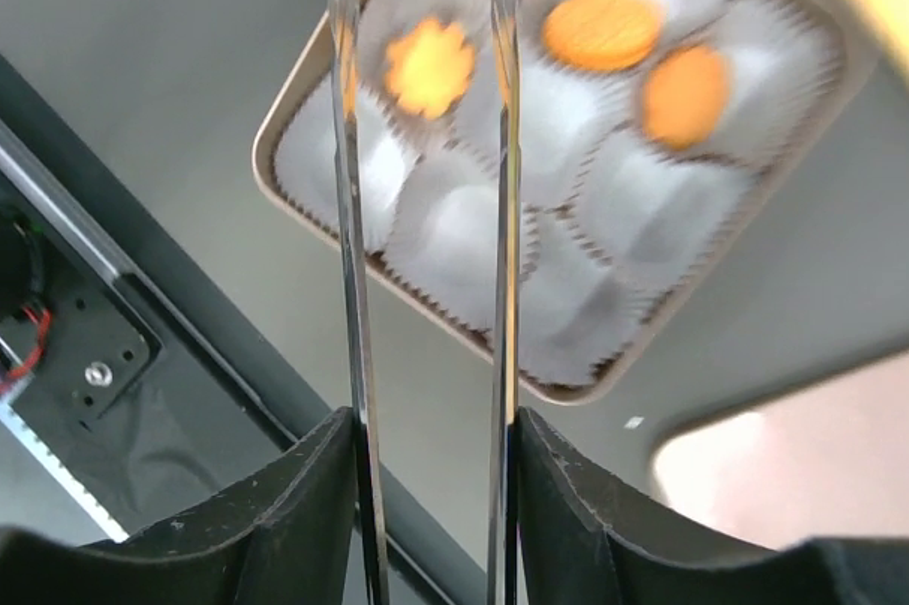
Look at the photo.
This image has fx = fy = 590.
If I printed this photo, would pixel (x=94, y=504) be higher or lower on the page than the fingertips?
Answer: lower
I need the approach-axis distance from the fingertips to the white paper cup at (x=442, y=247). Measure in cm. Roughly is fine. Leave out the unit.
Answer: 14
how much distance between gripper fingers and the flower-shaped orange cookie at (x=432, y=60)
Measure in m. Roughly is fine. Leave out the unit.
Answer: 0.19
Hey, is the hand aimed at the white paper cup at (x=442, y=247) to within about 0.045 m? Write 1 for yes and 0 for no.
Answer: 0
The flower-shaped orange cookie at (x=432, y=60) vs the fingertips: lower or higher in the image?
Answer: higher
